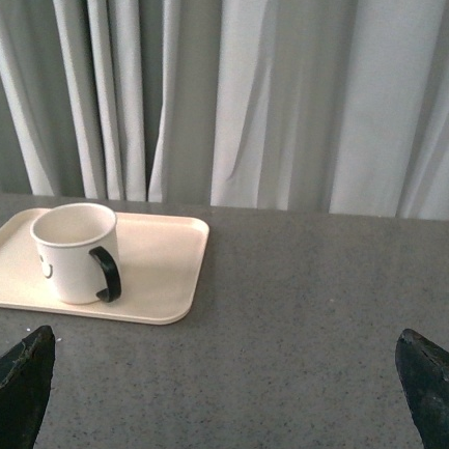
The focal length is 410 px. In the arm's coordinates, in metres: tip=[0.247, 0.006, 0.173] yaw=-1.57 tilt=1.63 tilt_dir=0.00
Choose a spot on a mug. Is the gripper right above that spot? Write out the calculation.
Mug: pixel (76, 252)
Going straight down, the gripper lands: below the image
Error right in the image ≈ -0.131 m
Error up in the image ≈ 0.295 m
Image right, in the arm's axes = (cos(yaw), sin(yaw)) = (cos(-1.57), sin(-1.57)) = (0.001, -1.000)
Image up, in the arm's axes = (-sin(yaw), cos(yaw)) = (1.000, 0.001)
Move = error right × image right + error up × image up = -0.131 × (0.001, -1.000) + 0.295 × (1.000, 0.001) = (0.295, 0.131) m
Goal = tip + move = (0.247, 0.006) + (0.295, 0.131) = (0.542, 0.137) m
Distance to move = √(0.295² + 0.131²) = 0.323 m
Lined up (within 0.02 m)? 0.323 ≥ 0.02, so no
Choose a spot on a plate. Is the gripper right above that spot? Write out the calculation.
Plate: pixel (162, 265)
Going straight down, the gripper lands: below the image
Error right in the image ≈ -0.054 m
Error up in the image ≈ 0.389 m
Image right, in the arm's axes = (cos(yaw), sin(yaw)) = (cos(-1.57), sin(-1.57)) = (0.001, -1.000)
Image up, in the arm's axes = (-sin(yaw), cos(yaw)) = (1.000, 0.001)
Move = error right × image right + error up × image up = -0.054 × (0.001, -1.000) + 0.389 × (1.000, 0.001) = (0.389, 0.054) m
Goal = tip + move = (0.247, 0.006) + (0.389, 0.054) = (0.636, 0.060) m
Distance to move = √(0.389² + 0.054²) = 0.393 m
Lined up (within 0.02 m)? 0.393 ≥ 0.02, so no
